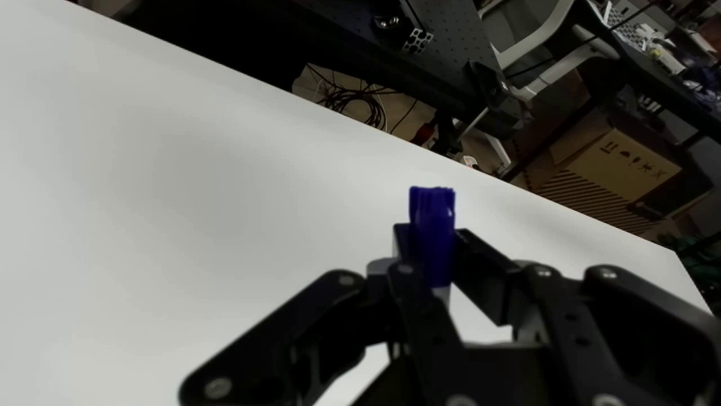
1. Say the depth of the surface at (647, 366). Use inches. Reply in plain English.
That's 4.0 inches.
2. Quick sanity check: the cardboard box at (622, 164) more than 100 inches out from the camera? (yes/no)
no
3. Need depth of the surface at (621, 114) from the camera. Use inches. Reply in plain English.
The camera is 81.1 inches from the surface at (621, 114).
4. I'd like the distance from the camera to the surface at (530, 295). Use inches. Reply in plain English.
About 4.3 inches.
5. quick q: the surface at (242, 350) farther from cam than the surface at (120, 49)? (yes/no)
no
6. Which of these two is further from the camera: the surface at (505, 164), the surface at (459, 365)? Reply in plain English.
The surface at (505, 164), by depth.
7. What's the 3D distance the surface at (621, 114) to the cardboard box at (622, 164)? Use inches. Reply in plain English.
approx 10.4 inches
